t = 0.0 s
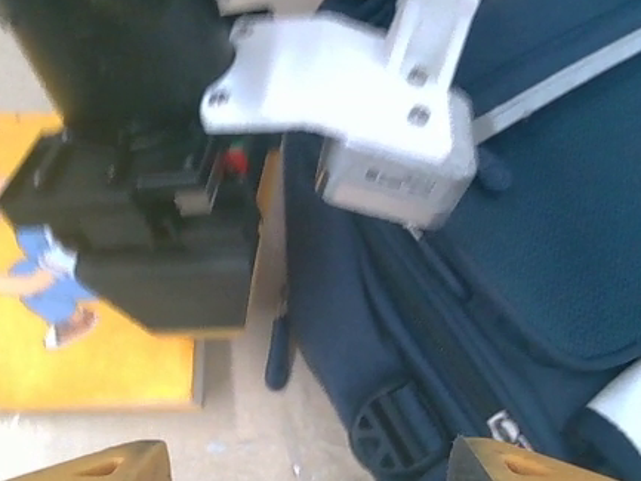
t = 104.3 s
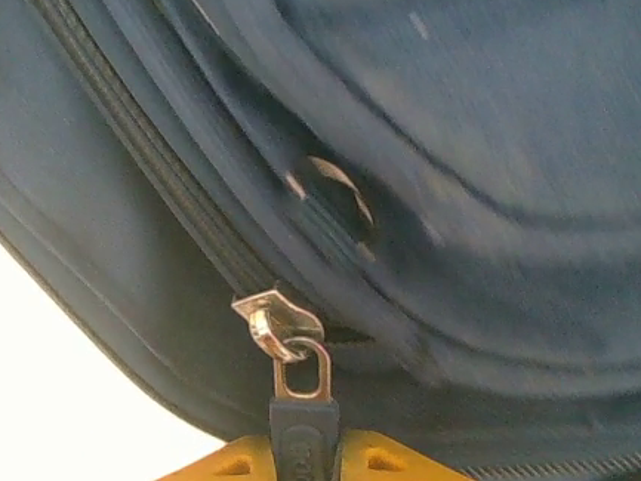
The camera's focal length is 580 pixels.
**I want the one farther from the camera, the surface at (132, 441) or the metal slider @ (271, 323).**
surface at (132, 441)

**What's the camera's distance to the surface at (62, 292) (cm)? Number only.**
10.1

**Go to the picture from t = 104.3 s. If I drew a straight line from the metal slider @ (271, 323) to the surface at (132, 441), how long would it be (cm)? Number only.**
9.4

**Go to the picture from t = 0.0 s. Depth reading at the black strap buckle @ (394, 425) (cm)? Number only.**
20.0

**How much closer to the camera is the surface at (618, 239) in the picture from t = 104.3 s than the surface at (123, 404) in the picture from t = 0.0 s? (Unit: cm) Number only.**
13.5

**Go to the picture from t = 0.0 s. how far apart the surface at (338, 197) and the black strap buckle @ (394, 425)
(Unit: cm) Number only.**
8.6

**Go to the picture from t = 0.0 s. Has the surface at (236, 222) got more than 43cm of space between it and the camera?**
No

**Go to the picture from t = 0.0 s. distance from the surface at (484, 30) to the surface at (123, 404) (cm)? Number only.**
21.4

